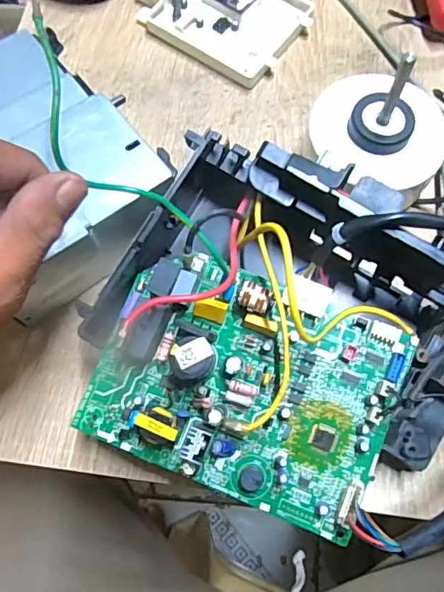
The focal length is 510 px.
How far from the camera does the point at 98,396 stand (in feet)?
0.921

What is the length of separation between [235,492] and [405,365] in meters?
0.114

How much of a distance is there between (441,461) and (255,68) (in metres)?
0.312

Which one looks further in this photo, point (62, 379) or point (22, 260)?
point (62, 379)

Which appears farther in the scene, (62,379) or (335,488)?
(62,379)

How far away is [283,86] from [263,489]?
0.982ft

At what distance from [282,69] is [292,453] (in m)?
0.298

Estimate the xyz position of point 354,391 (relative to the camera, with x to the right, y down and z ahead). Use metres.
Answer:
(0.073, 0.052, 0.274)

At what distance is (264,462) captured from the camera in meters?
0.271

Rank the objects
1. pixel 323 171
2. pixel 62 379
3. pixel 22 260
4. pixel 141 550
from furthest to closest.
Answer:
pixel 141 550 > pixel 62 379 > pixel 323 171 > pixel 22 260

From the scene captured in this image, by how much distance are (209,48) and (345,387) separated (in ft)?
0.946

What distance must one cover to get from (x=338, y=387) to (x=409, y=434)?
0.175ft

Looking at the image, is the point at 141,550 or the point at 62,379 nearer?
the point at 62,379

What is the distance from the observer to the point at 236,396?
10.56 inches

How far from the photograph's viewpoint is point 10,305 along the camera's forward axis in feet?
0.705

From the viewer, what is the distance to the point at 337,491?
266 mm

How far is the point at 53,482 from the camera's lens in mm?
472

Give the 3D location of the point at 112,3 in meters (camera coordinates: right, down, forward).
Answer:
(-0.092, -0.246, 0.427)

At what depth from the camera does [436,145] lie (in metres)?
0.320

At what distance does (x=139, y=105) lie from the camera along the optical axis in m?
0.392

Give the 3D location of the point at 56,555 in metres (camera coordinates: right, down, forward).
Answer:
(-0.137, 0.216, 0.430)

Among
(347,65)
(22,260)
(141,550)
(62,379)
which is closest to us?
(22,260)

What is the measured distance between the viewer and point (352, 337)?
277 millimetres
